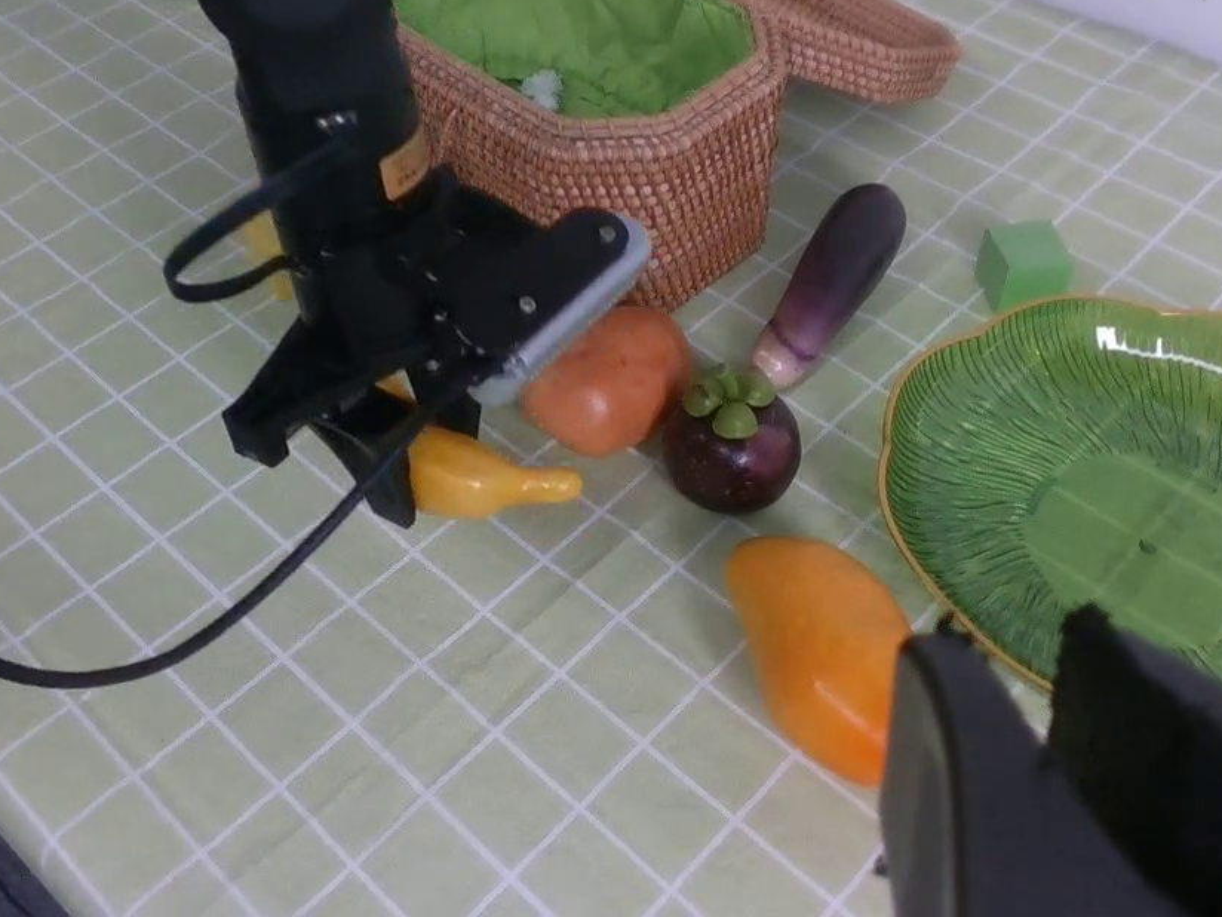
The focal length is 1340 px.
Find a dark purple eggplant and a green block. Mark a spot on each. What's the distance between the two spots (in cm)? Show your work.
Dark purple eggplant: at (856, 239), depth ≈ 71.3 cm
Green block: at (1022, 273), depth ≈ 70.5 cm
Gap in the image plane ≈ 8.6 cm
Depth gap = 71.3 - 70.5 = 0.8 cm
Distance = √(gap in the image plane² + depth gap²) = √(8.6² + 0.8²) = 8.6 cm
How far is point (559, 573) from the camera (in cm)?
62.3
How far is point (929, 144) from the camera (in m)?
0.832
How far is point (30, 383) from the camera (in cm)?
72.7
